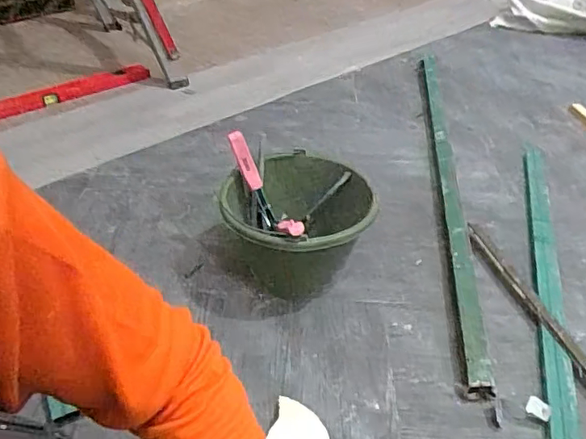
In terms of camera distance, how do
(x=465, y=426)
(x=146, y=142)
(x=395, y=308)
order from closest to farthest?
(x=465, y=426) < (x=395, y=308) < (x=146, y=142)

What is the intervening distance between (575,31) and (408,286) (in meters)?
1.491

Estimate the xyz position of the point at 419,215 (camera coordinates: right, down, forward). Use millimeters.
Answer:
(262, -8, 1113)

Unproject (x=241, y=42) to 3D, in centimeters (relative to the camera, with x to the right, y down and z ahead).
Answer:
(-19.5, -67.3, 203.4)

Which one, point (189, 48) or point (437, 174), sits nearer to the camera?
point (437, 174)

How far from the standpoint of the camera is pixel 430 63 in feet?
5.292

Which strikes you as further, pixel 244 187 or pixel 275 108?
pixel 275 108

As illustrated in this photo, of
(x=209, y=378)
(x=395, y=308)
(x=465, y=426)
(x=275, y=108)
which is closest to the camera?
(x=209, y=378)

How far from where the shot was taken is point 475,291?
0.925 metres

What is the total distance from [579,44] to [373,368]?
62.70 inches

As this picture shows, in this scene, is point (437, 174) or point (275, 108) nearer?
point (437, 174)

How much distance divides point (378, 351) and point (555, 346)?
26.8 centimetres

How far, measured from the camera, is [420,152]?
4.354 feet

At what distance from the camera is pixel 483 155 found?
1.294m

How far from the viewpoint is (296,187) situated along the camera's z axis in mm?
963

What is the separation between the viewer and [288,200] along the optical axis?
3.183ft

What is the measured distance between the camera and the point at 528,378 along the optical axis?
777 millimetres

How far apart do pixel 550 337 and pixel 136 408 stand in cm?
70.4

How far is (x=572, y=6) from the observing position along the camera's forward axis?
1.871 meters

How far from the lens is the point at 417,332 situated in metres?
0.855

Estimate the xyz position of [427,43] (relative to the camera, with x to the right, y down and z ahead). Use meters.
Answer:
(0.478, -0.625, 1.907)

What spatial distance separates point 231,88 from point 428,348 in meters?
1.031

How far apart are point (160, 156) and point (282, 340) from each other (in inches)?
24.42
